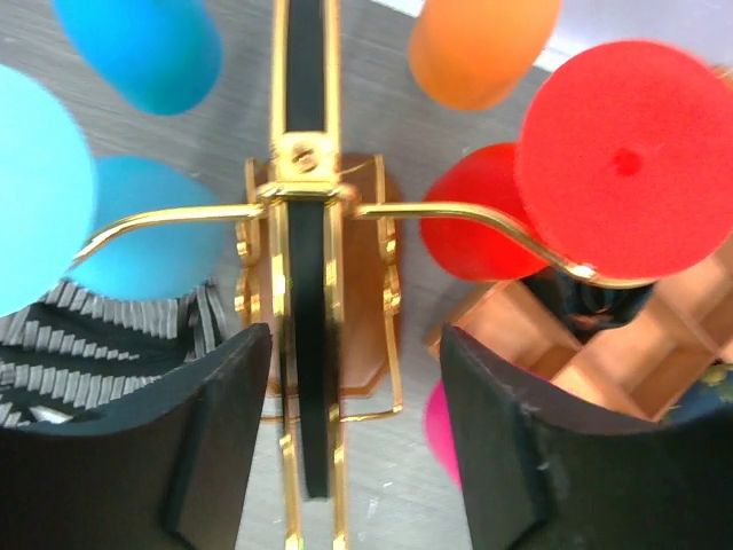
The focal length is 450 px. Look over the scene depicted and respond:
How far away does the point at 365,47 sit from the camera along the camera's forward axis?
41.1cm

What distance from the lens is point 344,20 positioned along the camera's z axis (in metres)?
0.41

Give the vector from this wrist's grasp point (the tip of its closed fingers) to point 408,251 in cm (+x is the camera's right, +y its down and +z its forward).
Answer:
(4.6, -4.4, 25.8)

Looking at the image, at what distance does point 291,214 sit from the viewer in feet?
0.42

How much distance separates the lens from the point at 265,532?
397mm

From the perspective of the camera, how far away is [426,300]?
0.41 meters

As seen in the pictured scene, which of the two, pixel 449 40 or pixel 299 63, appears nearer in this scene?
pixel 299 63

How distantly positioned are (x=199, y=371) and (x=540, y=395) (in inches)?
2.85

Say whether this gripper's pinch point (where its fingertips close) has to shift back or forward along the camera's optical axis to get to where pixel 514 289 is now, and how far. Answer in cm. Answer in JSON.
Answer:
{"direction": "forward", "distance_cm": 23.8}

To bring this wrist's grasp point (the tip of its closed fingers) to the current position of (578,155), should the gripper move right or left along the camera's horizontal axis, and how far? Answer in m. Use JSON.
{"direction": "right", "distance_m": 0.072}

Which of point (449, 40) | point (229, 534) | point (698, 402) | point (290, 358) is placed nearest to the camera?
point (229, 534)

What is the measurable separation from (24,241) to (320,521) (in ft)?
1.17

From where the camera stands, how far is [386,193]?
406 mm

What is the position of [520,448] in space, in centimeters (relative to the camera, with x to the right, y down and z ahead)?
(2.7, 2.9, 7.7)

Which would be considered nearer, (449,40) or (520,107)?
(449,40)

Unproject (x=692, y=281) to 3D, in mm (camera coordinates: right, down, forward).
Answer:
(310, 1, 416)

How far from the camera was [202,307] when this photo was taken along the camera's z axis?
39.5 cm

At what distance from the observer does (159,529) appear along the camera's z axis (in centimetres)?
7.4

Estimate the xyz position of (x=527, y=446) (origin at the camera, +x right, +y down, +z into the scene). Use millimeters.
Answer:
(27, 27, 73)

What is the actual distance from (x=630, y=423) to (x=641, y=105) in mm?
120

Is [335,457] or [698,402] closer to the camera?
[335,457]

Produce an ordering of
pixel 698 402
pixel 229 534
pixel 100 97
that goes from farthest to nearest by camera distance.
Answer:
pixel 100 97, pixel 698 402, pixel 229 534

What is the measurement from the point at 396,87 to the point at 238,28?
0.504 ft

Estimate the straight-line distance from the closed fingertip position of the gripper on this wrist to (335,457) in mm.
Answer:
42

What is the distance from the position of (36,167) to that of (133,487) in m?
0.11

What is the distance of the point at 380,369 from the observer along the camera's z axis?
1.284 feet
